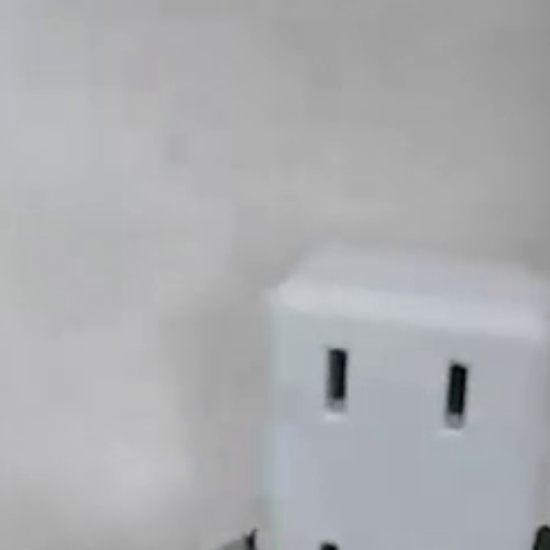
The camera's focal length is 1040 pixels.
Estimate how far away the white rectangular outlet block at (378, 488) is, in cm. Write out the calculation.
Real size ≈ 2.9 cm
Edges: (262, 479), (543, 501)
Size in pixels = √((543 − 262)² + (501 − 479)²) = 282 px
Distance from the camera = focal length × real size ÷ size in pixels = 1040 × 2.9 ÷ 282 = 10.7 cm
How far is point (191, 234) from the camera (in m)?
0.107
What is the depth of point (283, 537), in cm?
11.3
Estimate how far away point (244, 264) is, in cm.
10.9
